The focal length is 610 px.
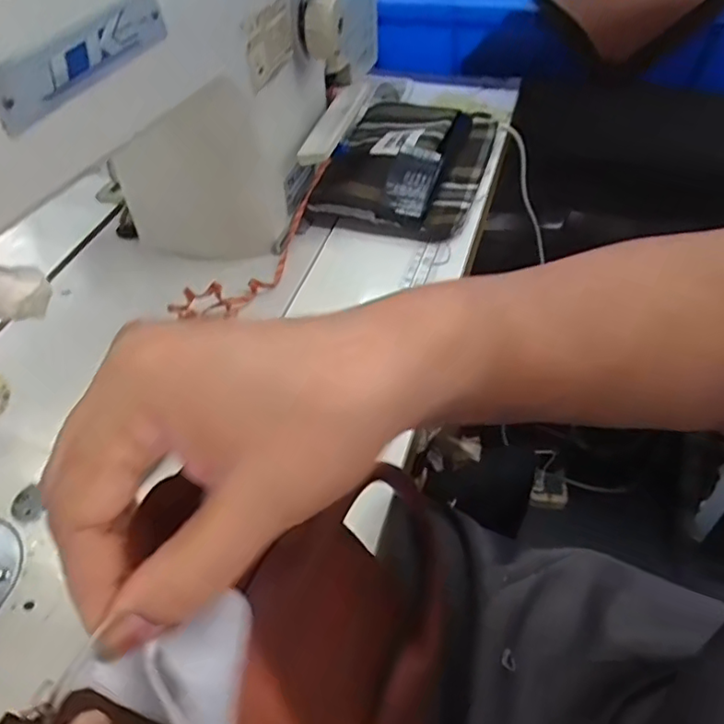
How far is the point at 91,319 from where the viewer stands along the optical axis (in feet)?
1.433

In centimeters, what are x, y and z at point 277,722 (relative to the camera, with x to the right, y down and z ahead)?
(-2.1, 9.1, 15.3)

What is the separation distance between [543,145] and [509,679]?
31.85 inches

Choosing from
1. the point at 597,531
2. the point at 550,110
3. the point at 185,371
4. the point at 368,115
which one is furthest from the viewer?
the point at 597,531

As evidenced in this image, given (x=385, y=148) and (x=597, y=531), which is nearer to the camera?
(x=385, y=148)

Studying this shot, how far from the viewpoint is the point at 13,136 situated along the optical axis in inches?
8.73

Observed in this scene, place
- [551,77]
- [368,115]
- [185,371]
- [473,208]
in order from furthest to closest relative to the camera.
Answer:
[551,77] → [368,115] → [473,208] → [185,371]

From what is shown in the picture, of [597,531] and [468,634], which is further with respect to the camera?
[597,531]

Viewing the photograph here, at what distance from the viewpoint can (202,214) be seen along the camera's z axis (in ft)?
1.452

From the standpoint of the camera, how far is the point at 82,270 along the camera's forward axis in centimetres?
45.0

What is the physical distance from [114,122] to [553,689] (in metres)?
0.414

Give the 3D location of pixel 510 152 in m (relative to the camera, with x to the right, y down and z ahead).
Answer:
(0.144, -0.203, 0.587)

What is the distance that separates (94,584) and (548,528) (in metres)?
1.060

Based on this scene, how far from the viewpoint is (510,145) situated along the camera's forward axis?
1.928 feet

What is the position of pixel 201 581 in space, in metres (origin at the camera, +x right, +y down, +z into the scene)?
(-0.044, 0.060, 0.165)

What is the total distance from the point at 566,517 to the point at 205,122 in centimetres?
94.9

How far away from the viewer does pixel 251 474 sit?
0.166 meters

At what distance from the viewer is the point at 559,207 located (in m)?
1.233

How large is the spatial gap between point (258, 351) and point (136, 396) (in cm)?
3.3

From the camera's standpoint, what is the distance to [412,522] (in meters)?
0.305

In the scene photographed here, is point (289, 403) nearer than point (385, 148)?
Yes

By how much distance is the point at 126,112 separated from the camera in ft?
0.904

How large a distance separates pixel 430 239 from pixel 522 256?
31.38 inches
